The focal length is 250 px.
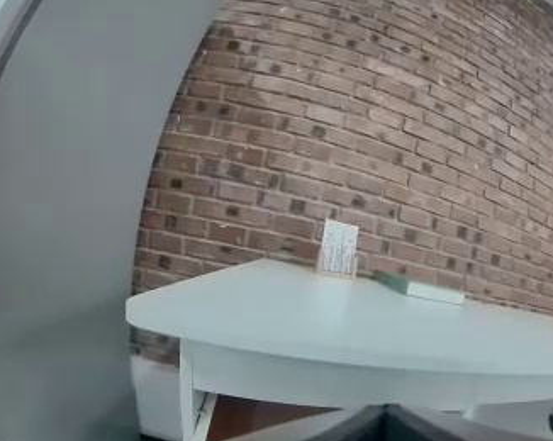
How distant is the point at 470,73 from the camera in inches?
29.59

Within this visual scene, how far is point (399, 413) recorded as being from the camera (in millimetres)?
71

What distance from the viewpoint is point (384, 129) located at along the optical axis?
29.86 inches

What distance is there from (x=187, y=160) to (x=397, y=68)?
71.3cm

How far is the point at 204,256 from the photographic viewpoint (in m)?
0.769

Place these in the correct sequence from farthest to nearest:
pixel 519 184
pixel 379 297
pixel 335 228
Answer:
pixel 519 184, pixel 335 228, pixel 379 297

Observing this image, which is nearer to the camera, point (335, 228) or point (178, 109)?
point (335, 228)

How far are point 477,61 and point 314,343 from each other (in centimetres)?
117.3

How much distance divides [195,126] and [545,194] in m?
1.292

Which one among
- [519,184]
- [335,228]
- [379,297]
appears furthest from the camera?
[519,184]

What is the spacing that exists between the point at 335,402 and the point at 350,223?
59.2 cm

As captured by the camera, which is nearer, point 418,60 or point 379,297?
point 379,297

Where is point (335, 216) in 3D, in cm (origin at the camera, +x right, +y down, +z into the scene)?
(16.6, -1.6, 74.7)

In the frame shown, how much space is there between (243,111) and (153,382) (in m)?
0.853

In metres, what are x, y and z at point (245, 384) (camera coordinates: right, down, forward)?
(-0.038, 0.143, 0.211)

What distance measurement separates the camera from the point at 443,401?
0.594 ft

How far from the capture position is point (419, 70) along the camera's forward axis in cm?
76.7

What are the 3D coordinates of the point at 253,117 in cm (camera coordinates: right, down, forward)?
(-7.6, -30.0, 79.5)

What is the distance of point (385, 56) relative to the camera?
2.560 feet

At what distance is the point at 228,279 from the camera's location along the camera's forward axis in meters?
0.342

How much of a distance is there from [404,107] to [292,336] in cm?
84.1

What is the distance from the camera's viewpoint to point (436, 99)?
0.753 meters

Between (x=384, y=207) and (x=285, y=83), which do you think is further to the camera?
(x=285, y=83)
